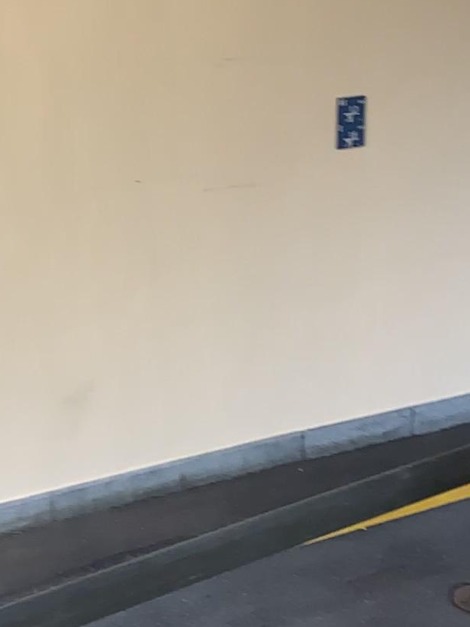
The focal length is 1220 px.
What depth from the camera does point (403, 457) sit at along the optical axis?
1.37m

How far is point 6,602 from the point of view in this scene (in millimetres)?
1115

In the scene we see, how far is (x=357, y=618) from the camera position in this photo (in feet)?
14.7

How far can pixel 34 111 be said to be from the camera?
15.6 ft
